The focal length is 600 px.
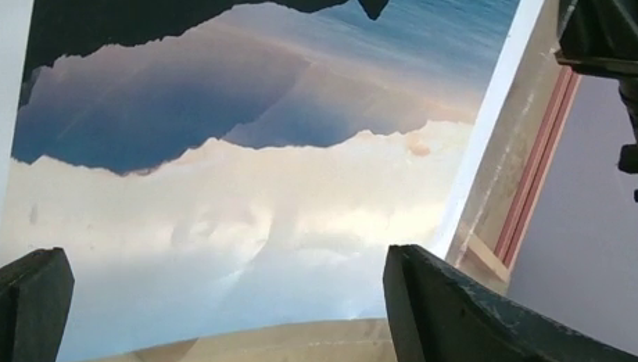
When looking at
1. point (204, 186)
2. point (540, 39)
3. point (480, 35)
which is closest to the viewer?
point (204, 186)

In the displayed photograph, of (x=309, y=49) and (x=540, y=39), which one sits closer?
(x=309, y=49)

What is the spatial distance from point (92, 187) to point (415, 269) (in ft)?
0.503

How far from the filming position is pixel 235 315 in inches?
12.90

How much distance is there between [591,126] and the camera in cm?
81.2

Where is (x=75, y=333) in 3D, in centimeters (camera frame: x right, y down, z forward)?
(-10.6, 6.6, 25.1)

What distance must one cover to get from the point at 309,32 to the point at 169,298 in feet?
0.487

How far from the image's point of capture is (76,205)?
0.769 feet

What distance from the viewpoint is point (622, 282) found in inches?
31.53

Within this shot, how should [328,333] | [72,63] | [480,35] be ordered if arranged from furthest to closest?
[328,333]
[480,35]
[72,63]

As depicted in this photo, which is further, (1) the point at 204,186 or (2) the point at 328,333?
(2) the point at 328,333

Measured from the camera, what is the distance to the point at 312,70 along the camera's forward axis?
296 mm

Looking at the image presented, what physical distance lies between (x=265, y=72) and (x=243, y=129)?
29 millimetres

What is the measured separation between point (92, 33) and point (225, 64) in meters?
0.064

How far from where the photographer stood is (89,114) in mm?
227

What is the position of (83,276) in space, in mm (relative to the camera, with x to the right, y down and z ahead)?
(-101, 41, 247)

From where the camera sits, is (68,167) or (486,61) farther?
(486,61)

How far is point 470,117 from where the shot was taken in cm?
37.0

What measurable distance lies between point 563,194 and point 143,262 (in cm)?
69.2

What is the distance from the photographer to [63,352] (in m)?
0.249

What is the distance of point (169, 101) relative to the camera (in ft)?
0.831

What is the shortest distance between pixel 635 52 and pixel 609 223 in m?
0.495

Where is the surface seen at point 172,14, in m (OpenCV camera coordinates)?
(-0.061, -0.069, 0.240)
